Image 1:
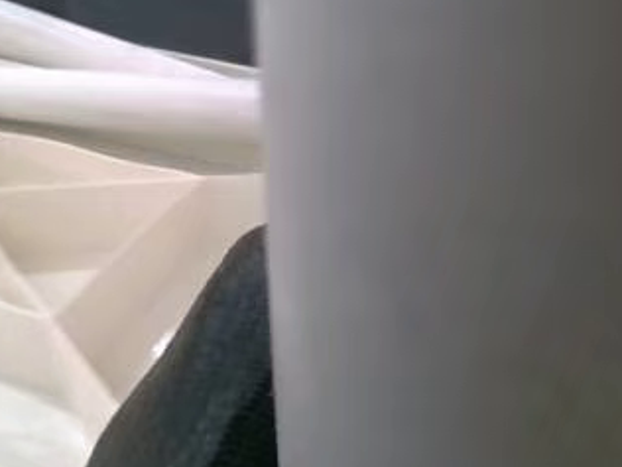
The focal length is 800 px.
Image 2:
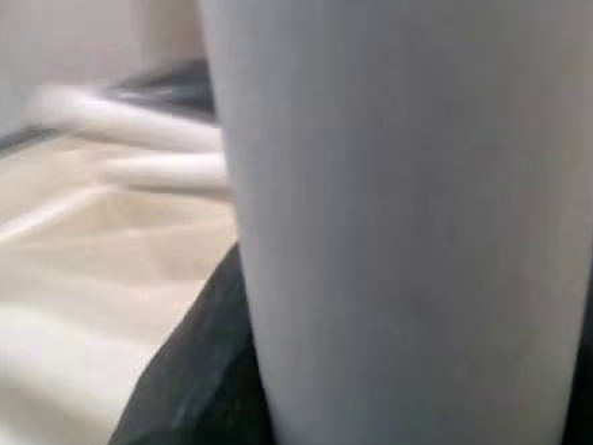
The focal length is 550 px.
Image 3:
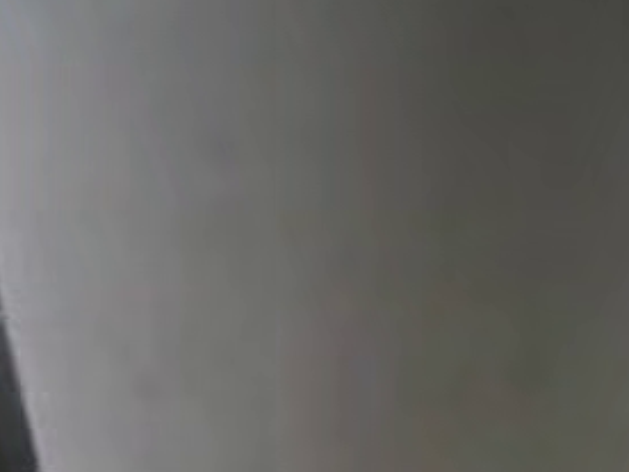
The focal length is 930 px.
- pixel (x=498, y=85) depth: 4 cm.
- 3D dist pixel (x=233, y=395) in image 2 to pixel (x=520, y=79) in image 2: 4 cm.
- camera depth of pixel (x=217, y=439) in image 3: 5 cm.
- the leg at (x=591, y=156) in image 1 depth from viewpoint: 5 cm.
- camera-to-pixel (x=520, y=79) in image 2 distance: 5 cm.
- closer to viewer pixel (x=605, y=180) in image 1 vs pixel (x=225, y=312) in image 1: Pixel (x=605, y=180) in image 1.
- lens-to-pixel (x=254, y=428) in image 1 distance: 6 cm.
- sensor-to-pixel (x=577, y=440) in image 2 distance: 6 cm.
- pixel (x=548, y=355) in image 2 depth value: 5 cm.
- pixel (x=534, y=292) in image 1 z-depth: 5 cm.
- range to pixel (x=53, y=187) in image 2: 37 cm.
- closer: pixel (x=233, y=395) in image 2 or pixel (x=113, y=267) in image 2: Pixel (x=233, y=395) in image 2.
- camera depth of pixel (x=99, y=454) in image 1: 6 cm.
